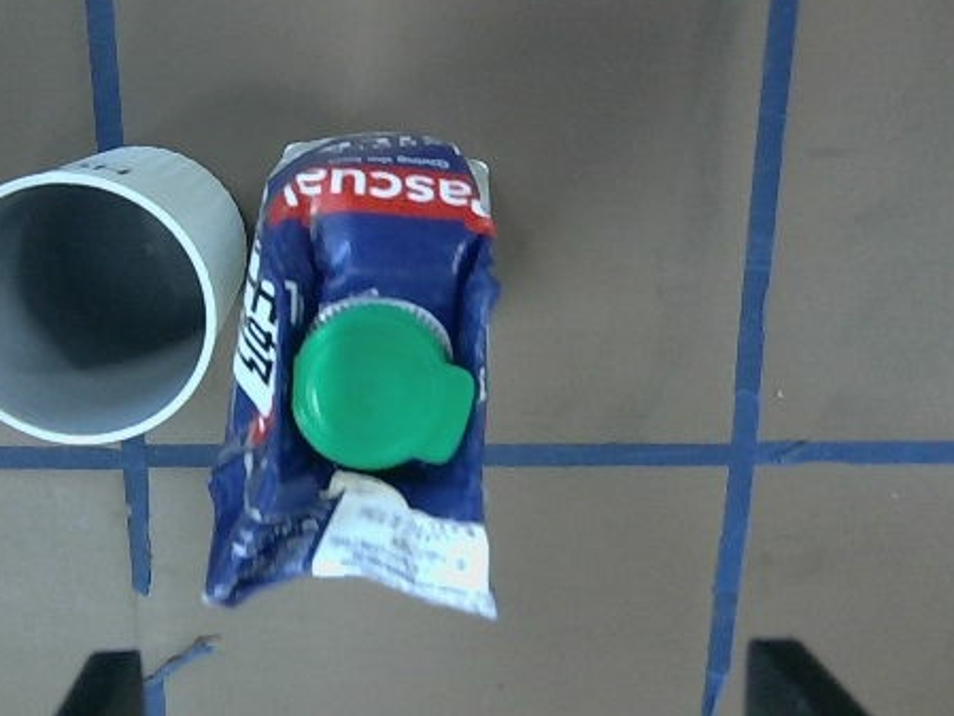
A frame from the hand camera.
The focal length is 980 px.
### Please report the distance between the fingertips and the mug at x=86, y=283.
around 25.8 cm

